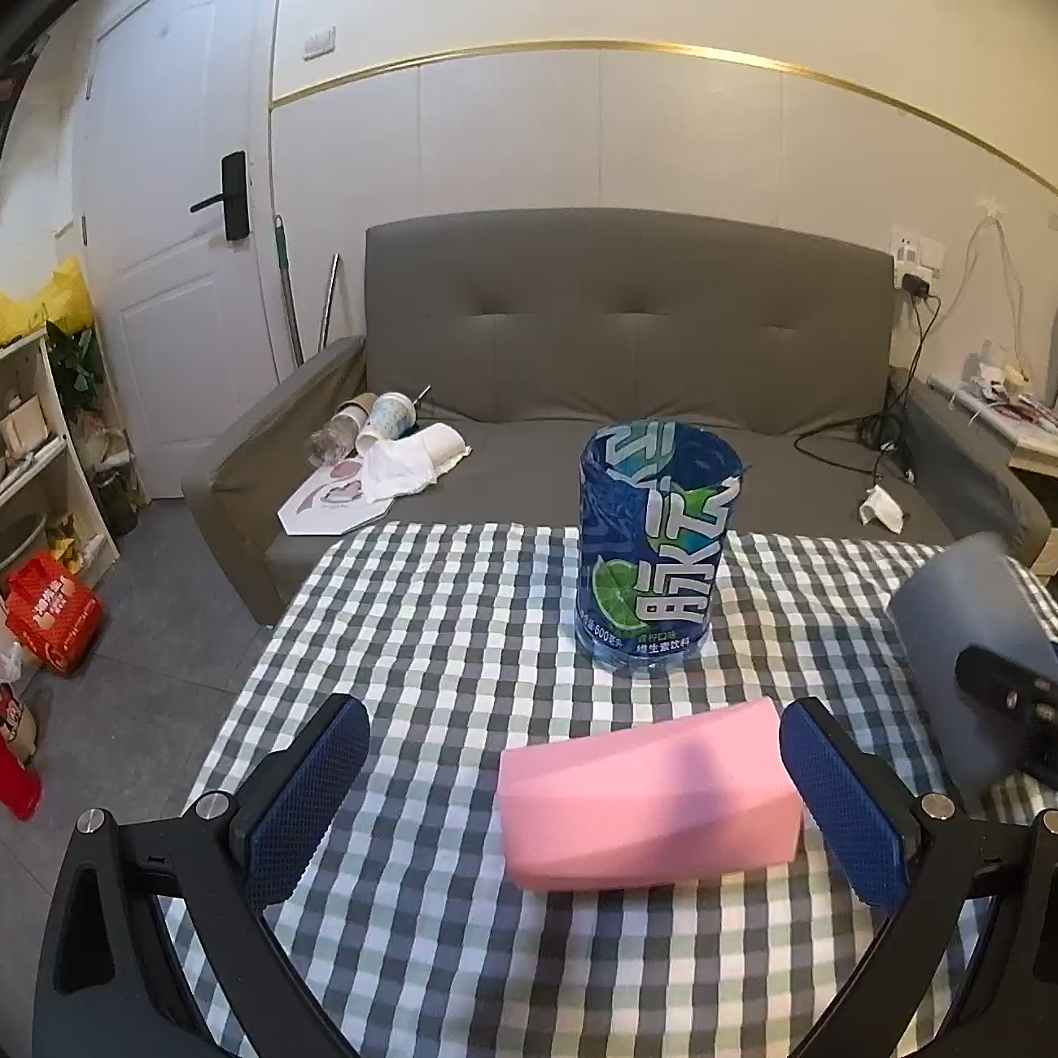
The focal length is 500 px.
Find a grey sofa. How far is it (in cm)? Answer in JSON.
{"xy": [592, 358], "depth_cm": 95.6}
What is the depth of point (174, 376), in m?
1.12
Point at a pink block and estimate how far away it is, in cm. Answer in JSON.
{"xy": [649, 798], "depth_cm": 14.0}
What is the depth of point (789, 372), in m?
0.93
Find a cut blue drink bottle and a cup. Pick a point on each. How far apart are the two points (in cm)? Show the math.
Cut blue drink bottle: pixel (653, 553), depth: about 19.4 cm
Cup: pixel (951, 597), depth: about 17.4 cm
Offset across the image: about 13.6 cm
Depth offset = 19.4 - 17.4 = 2.0 cm
Distance = sqrt(offset across the image^2 + depth offset^2) = sqrt(13.6^2 + 2.0^2) = 13.7 cm
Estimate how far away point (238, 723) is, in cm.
20.9
